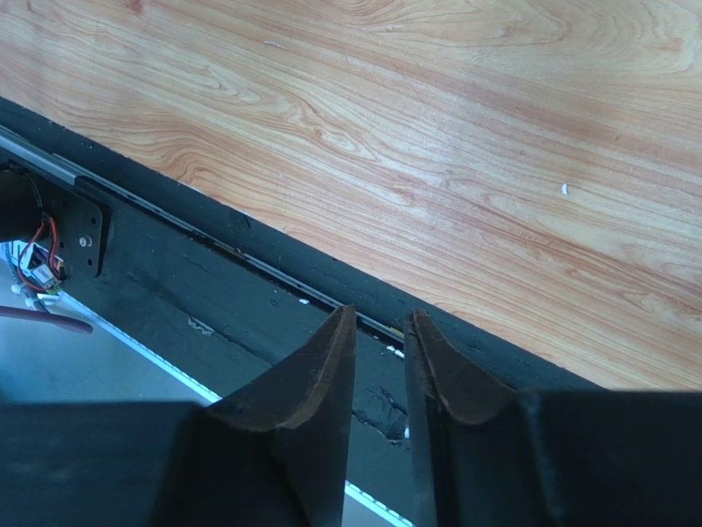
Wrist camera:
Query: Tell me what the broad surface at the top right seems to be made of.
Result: It seems to be made of wood or a wood-grain laminate.
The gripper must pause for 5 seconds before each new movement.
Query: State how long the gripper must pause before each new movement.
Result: The gripper must pause for 5 seconds.
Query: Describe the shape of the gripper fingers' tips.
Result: Narrow and tapered
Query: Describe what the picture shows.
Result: A dark two-fingered gripper hovers over a black beam with a thin metal rail, beside a light wood-grain surface, with some wiring at the left.
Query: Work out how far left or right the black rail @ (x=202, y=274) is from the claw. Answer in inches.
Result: 5.5 inches left.
